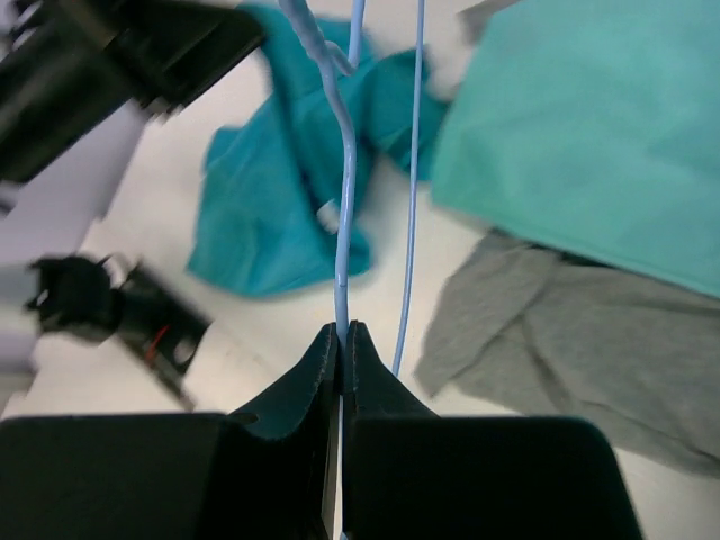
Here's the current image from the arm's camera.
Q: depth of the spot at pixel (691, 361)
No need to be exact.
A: about 10 in
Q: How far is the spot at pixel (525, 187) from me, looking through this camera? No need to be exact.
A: about 12 in
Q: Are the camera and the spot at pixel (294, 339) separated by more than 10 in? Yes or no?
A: yes
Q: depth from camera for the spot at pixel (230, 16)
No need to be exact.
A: about 11 in
